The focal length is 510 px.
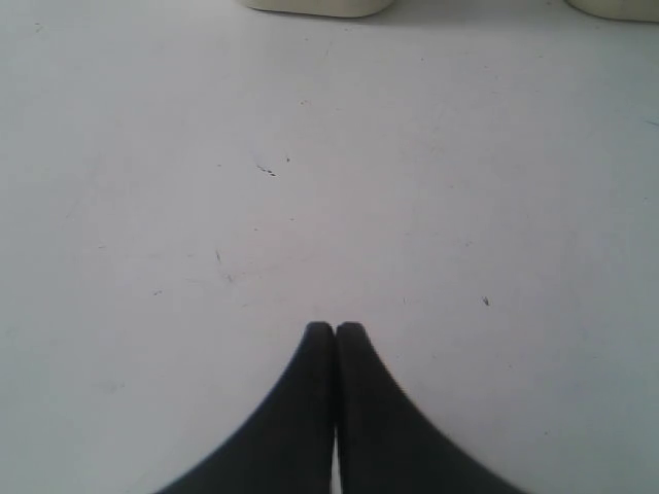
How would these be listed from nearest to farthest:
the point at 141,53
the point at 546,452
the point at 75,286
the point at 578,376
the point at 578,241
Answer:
1. the point at 546,452
2. the point at 578,376
3. the point at 75,286
4. the point at 578,241
5. the point at 141,53

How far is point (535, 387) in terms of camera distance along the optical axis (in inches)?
8.84

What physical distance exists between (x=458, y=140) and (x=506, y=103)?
59 millimetres

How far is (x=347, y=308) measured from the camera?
24.9 cm

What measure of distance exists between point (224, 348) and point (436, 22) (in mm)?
348

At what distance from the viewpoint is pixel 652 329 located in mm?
246

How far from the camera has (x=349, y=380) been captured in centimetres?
8.9

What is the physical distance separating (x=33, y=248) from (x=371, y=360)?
24.0cm

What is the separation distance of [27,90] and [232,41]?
0.515 ft

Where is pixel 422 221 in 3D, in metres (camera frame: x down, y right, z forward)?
(-0.001, 0.054, 0.289)

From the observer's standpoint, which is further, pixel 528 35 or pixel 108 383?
pixel 528 35

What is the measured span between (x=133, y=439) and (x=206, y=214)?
12.5cm

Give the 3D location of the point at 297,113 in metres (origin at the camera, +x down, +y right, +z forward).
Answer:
(-0.078, -0.021, 0.356)

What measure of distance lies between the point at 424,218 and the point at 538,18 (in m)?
0.278

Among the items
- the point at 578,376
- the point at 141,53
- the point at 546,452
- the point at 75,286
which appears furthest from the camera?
the point at 141,53

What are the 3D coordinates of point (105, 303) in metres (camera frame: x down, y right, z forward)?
(0.038, -0.108, 0.249)

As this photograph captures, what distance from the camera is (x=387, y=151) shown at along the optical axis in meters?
0.331

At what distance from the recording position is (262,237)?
27.9 centimetres

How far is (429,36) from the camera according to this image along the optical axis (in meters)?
0.431

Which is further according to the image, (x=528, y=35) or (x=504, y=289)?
(x=528, y=35)

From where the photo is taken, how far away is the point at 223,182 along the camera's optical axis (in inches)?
12.12

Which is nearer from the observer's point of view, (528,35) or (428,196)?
(428,196)

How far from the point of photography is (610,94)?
0.379 m
